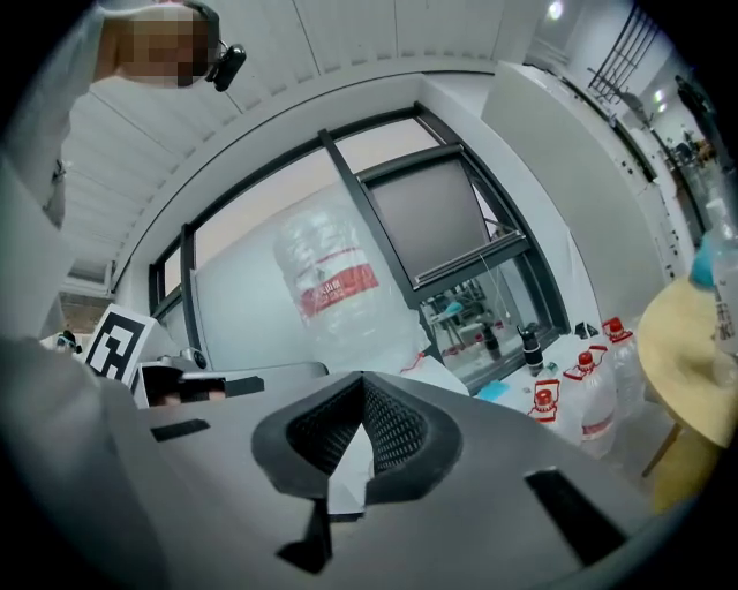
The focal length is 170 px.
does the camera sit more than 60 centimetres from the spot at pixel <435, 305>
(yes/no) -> Yes
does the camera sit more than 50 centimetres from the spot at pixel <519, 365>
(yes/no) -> Yes
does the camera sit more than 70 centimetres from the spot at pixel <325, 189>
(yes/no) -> Yes
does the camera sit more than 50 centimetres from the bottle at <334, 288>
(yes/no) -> No
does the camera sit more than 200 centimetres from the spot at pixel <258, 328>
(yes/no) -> No
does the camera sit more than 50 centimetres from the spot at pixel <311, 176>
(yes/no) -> Yes
